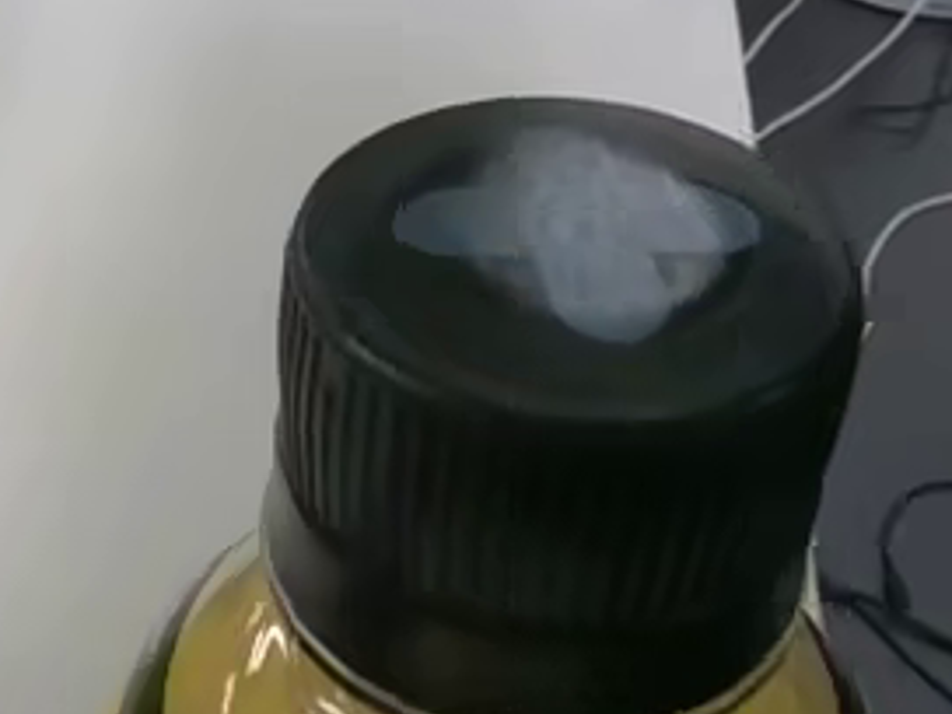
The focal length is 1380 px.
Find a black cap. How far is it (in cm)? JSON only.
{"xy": [519, 414], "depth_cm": 6.4}
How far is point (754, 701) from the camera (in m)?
0.085
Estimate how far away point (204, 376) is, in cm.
37.2
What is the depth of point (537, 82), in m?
0.499
